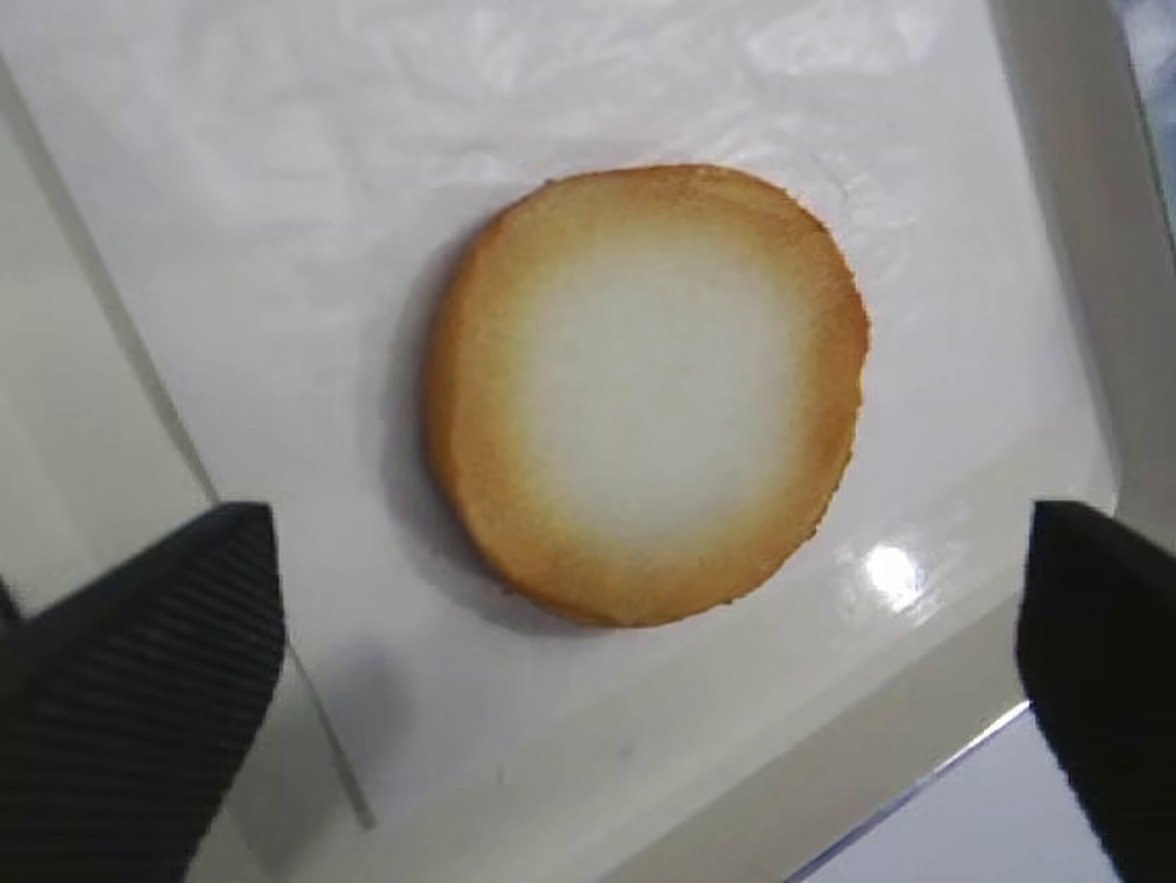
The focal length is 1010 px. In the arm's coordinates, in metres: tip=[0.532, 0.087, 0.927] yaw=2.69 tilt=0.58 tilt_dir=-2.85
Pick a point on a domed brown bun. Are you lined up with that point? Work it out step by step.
Domed brown bun: pixel (652, 336)
Going straight down, the gripper lands at: (467, 487)
Gap right in the image ≈ 0.041 m
Gap up in the image ≈ 0.029 m
Image right, in the arm's axes = (cos(yaw), sin(yaw)) = (cos(2.69), sin(2.69)) = (-0.900, 0.436)
Image up, in the arm's axes = (-sin(yaw), cos(yaw)) = (-0.436, -0.900)
Move = gap right * image right + gap up * image up = 0.041 * (-0.900, 0.436) + 0.029 * (-0.436, -0.900) = (-0.050, -0.008) m
Target = tip + move = (0.532, 0.087) + (-0.050, -0.008) = (0.482, 0.079) m
Length of the move = sqrt((-0.050)^2 + (-0.008)^2) = 0.051 m
Lined up (within 0.02 m)? 0.051 >= 0.02, so no
